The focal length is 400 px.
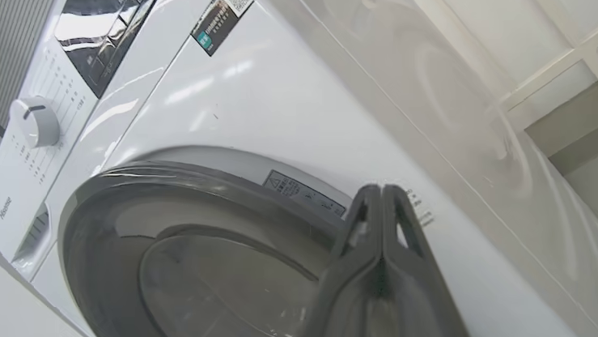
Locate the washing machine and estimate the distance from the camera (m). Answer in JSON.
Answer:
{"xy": [306, 108], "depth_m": 0.324}

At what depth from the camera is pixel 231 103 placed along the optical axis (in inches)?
13.85

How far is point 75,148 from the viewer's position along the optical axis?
0.47 metres

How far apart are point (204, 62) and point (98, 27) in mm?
120

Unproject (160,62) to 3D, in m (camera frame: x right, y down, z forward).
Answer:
(-0.119, -0.093, 0.368)

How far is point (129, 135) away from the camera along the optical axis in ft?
1.38

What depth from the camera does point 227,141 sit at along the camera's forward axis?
1.215ft

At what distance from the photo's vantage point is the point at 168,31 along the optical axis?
0.35 m

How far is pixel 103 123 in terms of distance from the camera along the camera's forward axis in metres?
0.43

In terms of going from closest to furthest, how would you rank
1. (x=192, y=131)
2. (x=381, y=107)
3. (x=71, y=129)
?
(x=381, y=107), (x=192, y=131), (x=71, y=129)

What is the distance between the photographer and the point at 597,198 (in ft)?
2.56

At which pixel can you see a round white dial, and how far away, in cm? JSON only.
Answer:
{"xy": [35, 121], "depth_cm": 46.0}

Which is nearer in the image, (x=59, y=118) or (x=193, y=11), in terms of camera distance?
(x=193, y=11)

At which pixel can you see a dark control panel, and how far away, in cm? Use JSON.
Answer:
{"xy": [108, 3], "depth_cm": 37.4}

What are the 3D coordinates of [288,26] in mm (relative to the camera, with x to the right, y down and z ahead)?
(-8, -107, 302)

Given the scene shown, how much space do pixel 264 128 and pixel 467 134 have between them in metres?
0.23

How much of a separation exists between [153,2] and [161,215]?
200 mm

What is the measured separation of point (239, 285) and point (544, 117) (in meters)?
0.97

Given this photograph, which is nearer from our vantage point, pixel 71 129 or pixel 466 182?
pixel 466 182

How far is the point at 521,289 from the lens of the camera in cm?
32.4
